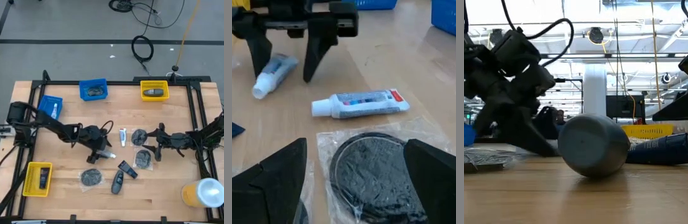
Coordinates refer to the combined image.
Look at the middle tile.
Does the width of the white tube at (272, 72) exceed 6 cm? No.
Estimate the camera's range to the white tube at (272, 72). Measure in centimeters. Approx. 25.2 cm.
